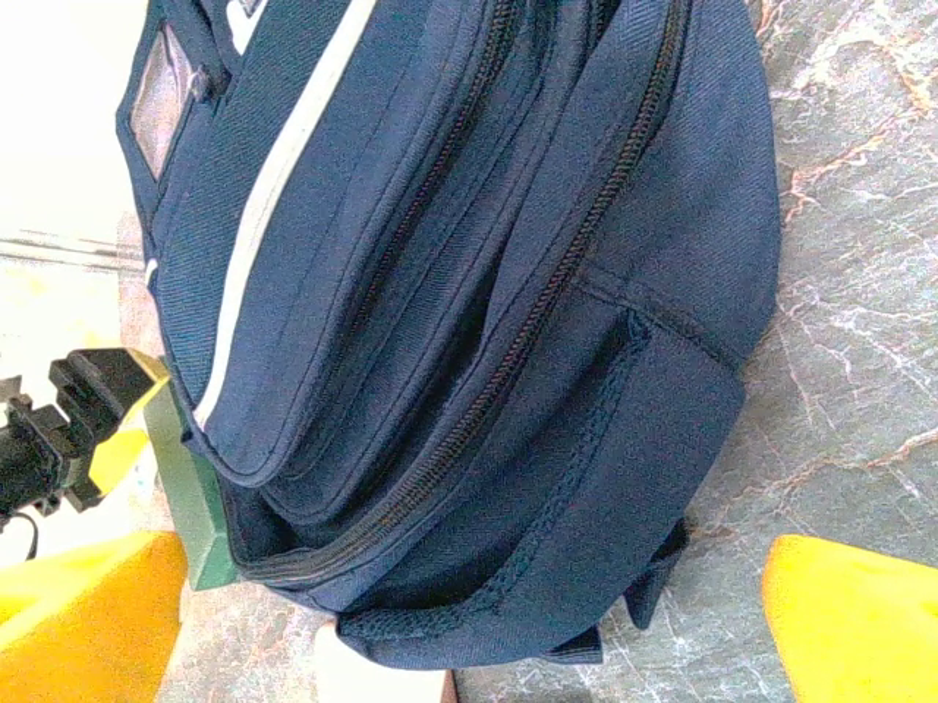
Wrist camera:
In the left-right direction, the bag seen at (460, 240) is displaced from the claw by 4 mm left.
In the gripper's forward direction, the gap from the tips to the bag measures 85 mm.
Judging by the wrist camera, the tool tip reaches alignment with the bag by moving up.
